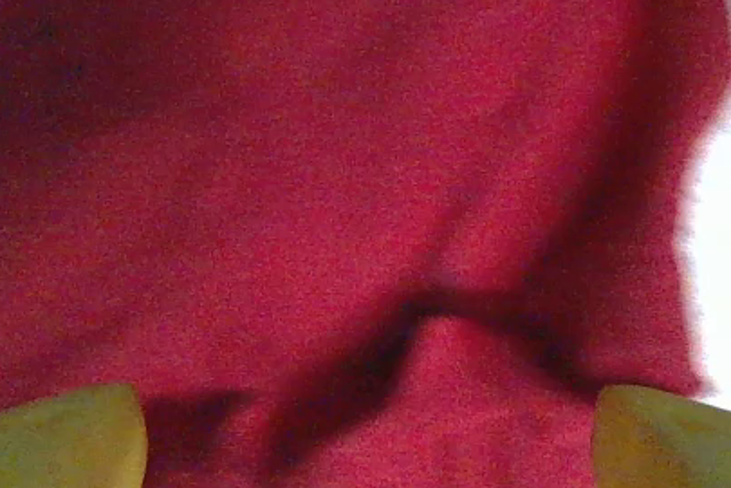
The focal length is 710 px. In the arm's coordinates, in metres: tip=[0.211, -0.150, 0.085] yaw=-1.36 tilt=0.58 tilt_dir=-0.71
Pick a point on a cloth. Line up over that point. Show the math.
Cloth: pixel (266, 80)
Going straight down, the gripper lands at: (223, 288)
Offset right in the image ≈ 0.010 m
Offset up in the image ≈ 0.044 m
Image right, in the arm's axes = (cos(yaw), sin(yaw)) = (cos(-1.36), sin(-1.36)) = (0.209, -0.978)
Image up, in the arm's axes = (-sin(yaw), cos(yaw)) = (0.978, 0.209)
Move = offset right × image right + offset up × image up = 0.010 × (0.209, -0.978) + 0.044 × (0.978, 0.209) = (0.045, -0.001) m
New position = tip + move = (0.211, -0.150) + (0.045, -0.001) = (0.256, -0.151) m
Length of the move = √(0.045² + (-0.001)²) = 0.045 m
Lined up already (within 0.02 m)? 0.045 ≥ 0.02, so no
